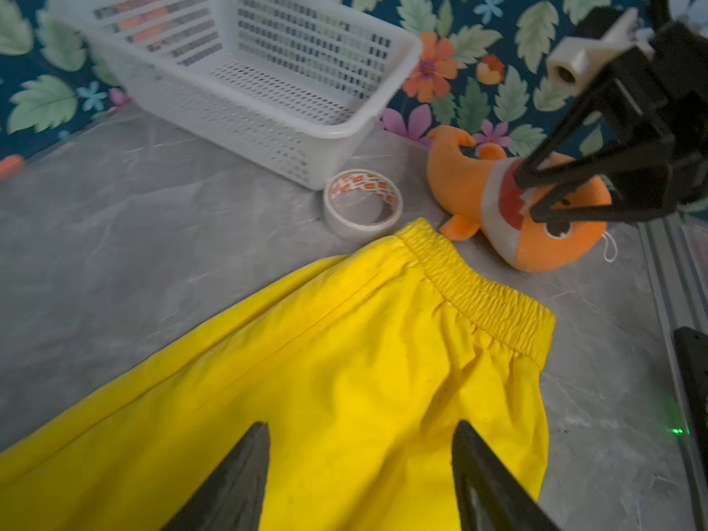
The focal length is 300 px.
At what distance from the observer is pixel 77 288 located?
0.265m

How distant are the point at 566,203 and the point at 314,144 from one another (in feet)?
0.805

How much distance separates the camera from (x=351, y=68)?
1.453 feet

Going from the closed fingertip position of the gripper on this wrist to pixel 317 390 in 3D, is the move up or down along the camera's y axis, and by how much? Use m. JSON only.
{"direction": "down", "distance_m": 0.035}

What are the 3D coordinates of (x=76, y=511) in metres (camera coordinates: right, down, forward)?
(-0.170, 0.142, 0.184)

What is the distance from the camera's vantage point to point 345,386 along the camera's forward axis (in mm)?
223

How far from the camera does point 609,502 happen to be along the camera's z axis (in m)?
0.223

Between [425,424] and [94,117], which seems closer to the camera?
[425,424]

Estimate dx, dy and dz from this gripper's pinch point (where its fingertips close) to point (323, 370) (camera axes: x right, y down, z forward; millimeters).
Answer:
(-25, 23, 132)

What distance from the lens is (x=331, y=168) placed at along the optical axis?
32.4 centimetres

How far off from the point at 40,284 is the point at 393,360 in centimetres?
30.8

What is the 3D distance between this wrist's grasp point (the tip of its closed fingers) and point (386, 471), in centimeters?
14.2

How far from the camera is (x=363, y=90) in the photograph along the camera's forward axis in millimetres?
450

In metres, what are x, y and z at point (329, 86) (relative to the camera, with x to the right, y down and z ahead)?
(-0.037, -0.262, 0.466)

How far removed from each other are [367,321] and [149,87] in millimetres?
341

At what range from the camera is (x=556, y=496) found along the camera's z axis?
22.2 centimetres

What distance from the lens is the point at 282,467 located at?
3.10 inches

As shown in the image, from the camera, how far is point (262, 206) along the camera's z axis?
34.1 centimetres

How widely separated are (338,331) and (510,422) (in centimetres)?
15.0

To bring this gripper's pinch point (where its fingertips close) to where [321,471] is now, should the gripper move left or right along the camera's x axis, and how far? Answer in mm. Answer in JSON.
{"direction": "left", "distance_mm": 23}

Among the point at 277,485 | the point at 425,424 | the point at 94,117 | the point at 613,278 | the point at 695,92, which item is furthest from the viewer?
the point at 94,117

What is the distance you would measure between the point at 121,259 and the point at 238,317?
13.1 centimetres

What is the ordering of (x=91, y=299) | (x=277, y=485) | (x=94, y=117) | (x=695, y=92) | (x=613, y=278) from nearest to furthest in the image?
(x=277, y=485) < (x=695, y=92) < (x=91, y=299) < (x=613, y=278) < (x=94, y=117)

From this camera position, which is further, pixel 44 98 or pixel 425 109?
pixel 425 109

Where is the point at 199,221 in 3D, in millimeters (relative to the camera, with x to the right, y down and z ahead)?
(-163, -43, 320)

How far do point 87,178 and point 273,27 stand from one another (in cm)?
32.4

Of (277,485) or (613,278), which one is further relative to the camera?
(613,278)
